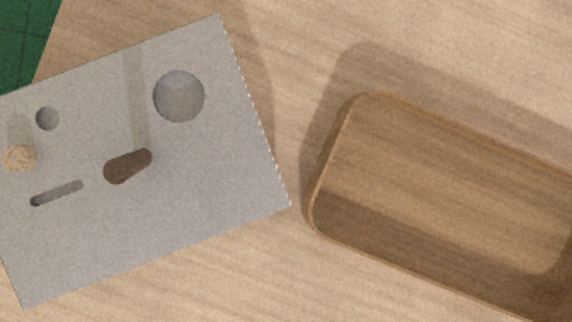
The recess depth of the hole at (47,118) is 0.7 centimeters.
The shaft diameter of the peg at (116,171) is 0.7 centimeters.
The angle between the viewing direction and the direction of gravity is 8°.
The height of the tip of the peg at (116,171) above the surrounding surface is 6.7 centimeters.
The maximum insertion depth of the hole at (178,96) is 1.3 centimeters.
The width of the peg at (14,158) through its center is 1.0 centimeters.
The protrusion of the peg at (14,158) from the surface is 1.0 centimeters.
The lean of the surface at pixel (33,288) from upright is 90°.
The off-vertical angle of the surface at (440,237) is 90°.
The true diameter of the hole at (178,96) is 2.0 centimeters.
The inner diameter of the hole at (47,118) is 0.9 centimeters.
